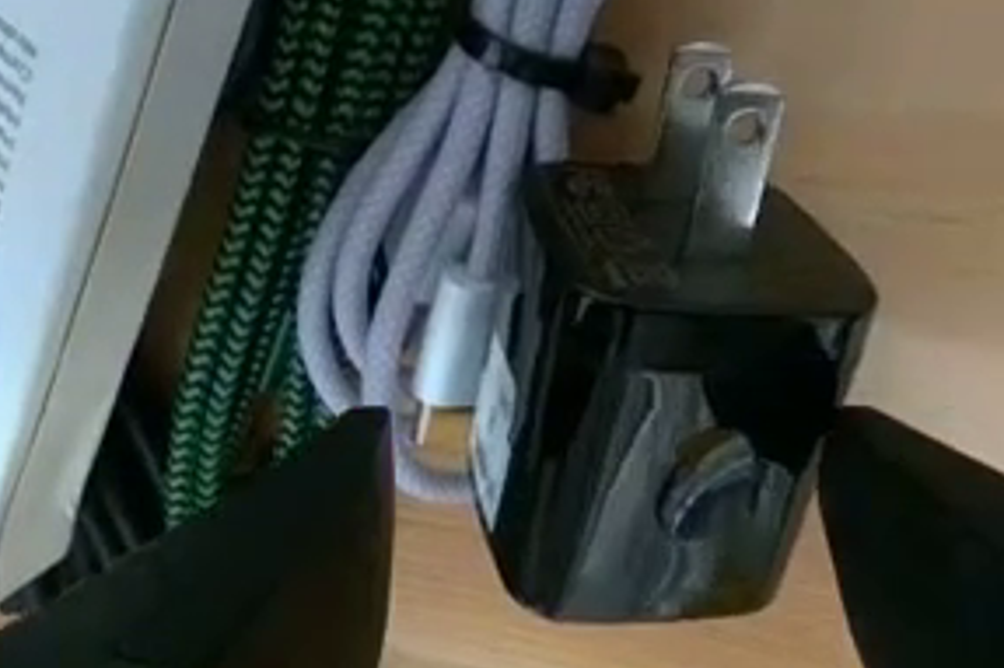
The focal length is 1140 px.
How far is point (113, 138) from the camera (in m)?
0.106
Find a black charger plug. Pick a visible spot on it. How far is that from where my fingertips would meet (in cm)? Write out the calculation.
Where the fingertips would meet: at (620, 461), depth ≈ 11.0 cm
Black charger plug: at (683, 327), depth ≈ 10.0 cm
Ahead = object depth − fingertip depth = 10.0 − 11.0 = -1.0 cm
Right of the fingertips ≈ 0.5 cm
Down from the fingertips ≈ -1.3 cm
Distance = √(ahead² + right² + down²) = √((-1.0)² + 0.5² + (-1.3)²) = 1.7 cm
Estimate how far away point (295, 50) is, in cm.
12.7
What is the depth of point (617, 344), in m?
0.100
